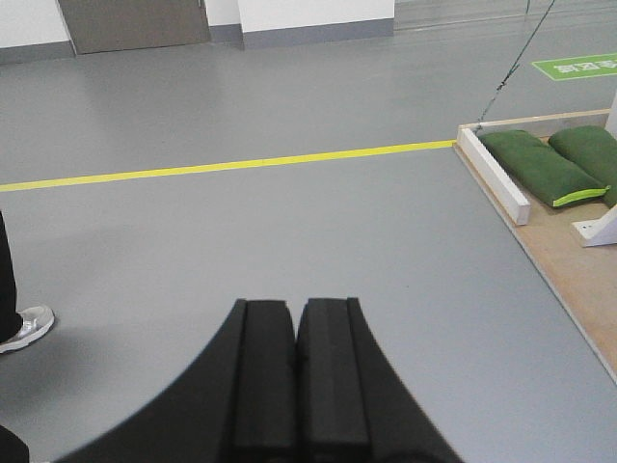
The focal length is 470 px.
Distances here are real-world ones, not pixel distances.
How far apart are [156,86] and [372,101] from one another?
1223 millimetres

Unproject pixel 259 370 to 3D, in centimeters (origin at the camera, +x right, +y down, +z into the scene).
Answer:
(-0.8, 3.7, 11.0)

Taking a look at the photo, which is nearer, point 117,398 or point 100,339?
point 117,398

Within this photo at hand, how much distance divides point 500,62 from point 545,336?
1.81 m

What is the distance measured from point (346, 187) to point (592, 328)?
2.818 feet

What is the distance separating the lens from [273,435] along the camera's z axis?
0.301 feet

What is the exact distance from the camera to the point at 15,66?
3.19 metres

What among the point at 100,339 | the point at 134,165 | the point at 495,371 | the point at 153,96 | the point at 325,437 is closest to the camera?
the point at 325,437

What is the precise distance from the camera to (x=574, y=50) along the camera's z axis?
8.388ft

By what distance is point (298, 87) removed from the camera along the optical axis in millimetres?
2501

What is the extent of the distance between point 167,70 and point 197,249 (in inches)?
67.98

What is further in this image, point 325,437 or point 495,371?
point 495,371

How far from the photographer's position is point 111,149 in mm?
2116

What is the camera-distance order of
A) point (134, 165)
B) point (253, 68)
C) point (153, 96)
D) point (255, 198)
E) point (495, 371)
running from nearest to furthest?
point (495, 371) < point (255, 198) < point (134, 165) < point (153, 96) < point (253, 68)

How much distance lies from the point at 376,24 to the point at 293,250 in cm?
204.8

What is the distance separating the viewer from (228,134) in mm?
2137

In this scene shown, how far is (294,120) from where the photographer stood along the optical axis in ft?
7.20

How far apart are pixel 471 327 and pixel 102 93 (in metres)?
2.32

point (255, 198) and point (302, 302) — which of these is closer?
point (302, 302)

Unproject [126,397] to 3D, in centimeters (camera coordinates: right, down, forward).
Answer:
(-38.9, 43.0, 110.8)

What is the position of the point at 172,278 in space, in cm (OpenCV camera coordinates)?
(-36.7, 20.0, 141.5)

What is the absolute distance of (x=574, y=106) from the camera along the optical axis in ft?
6.81

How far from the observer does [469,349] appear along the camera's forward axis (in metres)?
1.13
